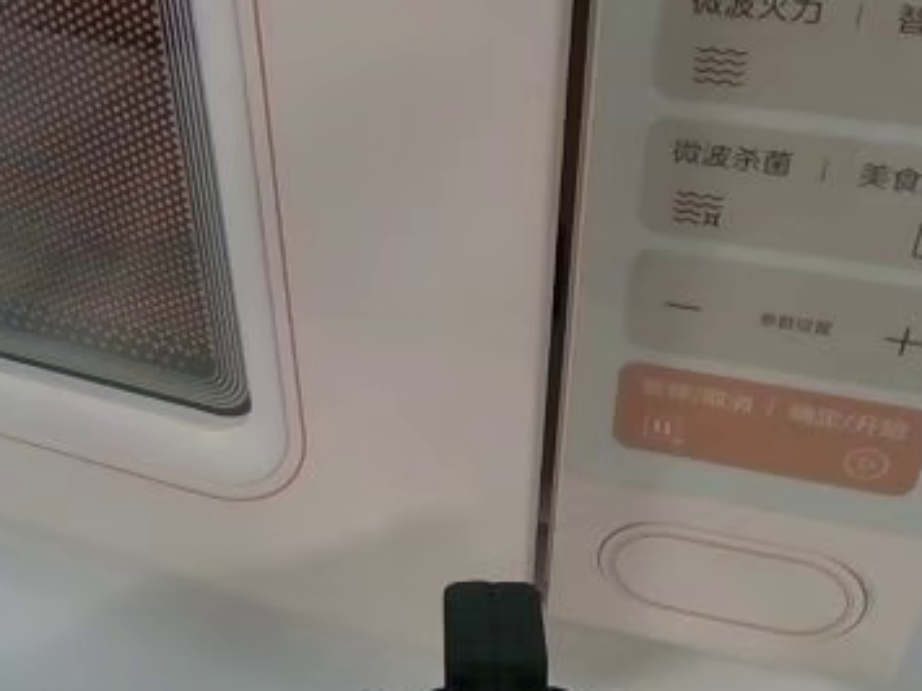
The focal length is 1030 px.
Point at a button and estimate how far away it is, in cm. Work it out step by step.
Location: (733, 580)
Endpoints: (601, 551), (864, 611)
Size in pixels = √((864 - 601)² + (611 - 551)²) = 270 px
Physical size ≈ 5.7 cm
Depth = focal length × physical size / size in pixels = 1030 × 5.7 / 270 = 21.7 cm
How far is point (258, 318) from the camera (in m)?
0.19
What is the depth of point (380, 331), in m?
0.18
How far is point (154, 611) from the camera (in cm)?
26.6
